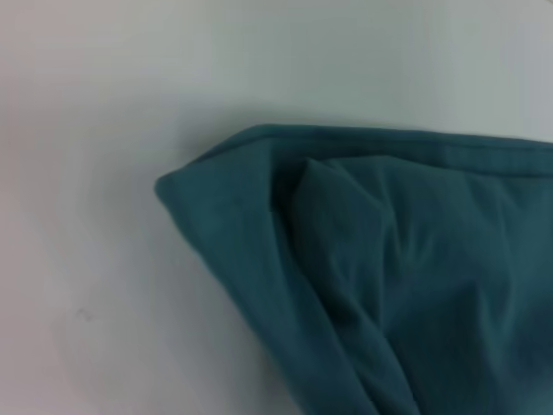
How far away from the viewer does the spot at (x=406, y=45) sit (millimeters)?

300 millimetres from the camera.

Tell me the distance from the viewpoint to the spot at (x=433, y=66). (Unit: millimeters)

The depth is 309 millimetres.

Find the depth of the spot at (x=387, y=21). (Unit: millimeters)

It's about 296 millimetres away.

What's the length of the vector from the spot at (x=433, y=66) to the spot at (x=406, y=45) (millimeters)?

Straight line: 20 millimetres.

